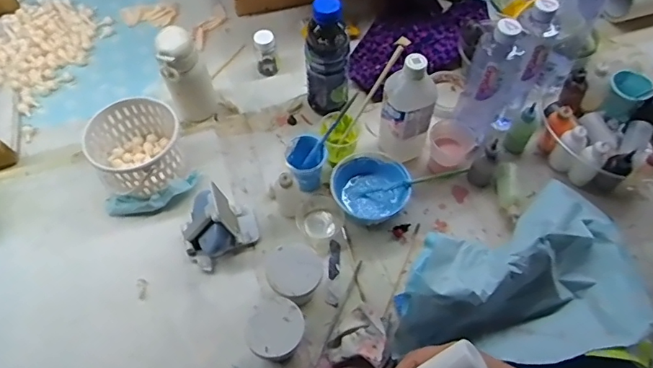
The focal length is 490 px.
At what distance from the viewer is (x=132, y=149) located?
80.9cm

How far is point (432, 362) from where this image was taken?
0.40 m

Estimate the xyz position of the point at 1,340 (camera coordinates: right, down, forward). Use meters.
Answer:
(-0.443, 0.213, 0.674)

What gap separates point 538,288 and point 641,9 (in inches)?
27.49

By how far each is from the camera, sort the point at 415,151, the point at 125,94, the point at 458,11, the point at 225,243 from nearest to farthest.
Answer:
the point at 225,243 → the point at 415,151 → the point at 125,94 → the point at 458,11

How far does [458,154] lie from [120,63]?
630 mm

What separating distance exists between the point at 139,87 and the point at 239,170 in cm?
25.5

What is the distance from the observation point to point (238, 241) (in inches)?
28.41

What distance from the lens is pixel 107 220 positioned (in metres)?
0.76

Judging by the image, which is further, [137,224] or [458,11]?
[458,11]

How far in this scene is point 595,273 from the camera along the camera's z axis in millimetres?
689

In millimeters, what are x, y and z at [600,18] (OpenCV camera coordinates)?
(556, -335, 1002)

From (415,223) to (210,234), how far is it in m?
0.30

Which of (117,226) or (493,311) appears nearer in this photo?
(493,311)

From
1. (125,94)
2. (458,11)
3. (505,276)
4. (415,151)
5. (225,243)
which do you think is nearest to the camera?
(505,276)

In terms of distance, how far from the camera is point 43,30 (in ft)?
3.07

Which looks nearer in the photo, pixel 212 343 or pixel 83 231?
pixel 212 343

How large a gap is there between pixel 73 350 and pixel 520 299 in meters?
0.60

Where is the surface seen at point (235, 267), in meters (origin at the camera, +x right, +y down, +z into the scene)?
(-0.133, 0.121, 0.721)

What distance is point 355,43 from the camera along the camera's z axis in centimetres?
95.2

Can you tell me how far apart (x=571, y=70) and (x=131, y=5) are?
85.7cm

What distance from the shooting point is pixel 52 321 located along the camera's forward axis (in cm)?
68.7

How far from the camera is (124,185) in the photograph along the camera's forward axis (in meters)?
0.73
